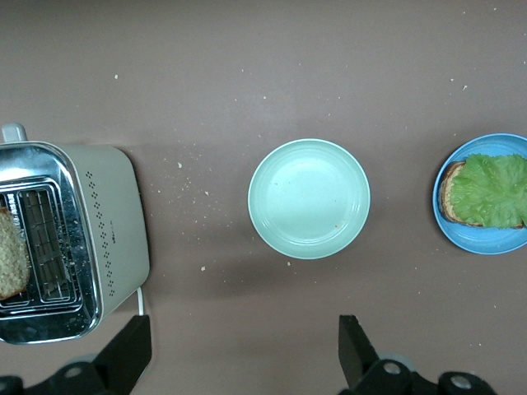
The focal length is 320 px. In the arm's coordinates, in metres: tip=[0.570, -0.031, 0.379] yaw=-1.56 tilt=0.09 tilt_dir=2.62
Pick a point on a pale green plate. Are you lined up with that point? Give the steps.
Pale green plate: pixel (310, 188)
Spot straight below the gripper: (270, 201)
Error right in the image ≈ 0.067 m
Error up in the image ≈ 0.020 m
Image right, in the arm's axes = (cos(yaw), sin(yaw)) = (cos(-1.56), sin(-1.56)) = (0.011, -1.000)
Image up, in the arm's axes = (-sin(yaw), cos(yaw)) = (1.000, 0.011)
Move = error right × image right + error up × image up = 0.067 × (0.011, -1.000) + 0.020 × (1.000, 0.011) = (0.021, -0.067) m
Target = tip + move = (0.570, -0.031) + (0.021, -0.067) = (0.591, -0.098) m
Length of the move = √(0.021² + (-0.067)²) = 0.070 m
Lined up (within 0.02 m)? 0.070 ≥ 0.02, so no
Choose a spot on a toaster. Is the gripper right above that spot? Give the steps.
Toaster: pixel (70, 197)
Spot straight below the gripper: (270, 201)
Error right in the image ≈ -0.228 m
Error up in the image ≈ 0.037 m
Image right, in the arm's axes = (cos(yaw), sin(yaw)) = (cos(-1.56), sin(-1.56)) = (0.011, -1.000)
Image up, in the arm's axes = (-sin(yaw), cos(yaw)) = (1.000, 0.011)
Move = error right × image right + error up × image up = -0.228 × (0.011, -1.000) + 0.037 × (1.000, 0.011) = (0.034, 0.228) m
Target = tip + move = (0.570, -0.031) + (0.034, 0.228) = (0.604, 0.197) m
Length of the move = √(0.034² + 0.228²) = 0.231 m
Lined up (within 0.02 m)? 0.231 ≥ 0.02, so no
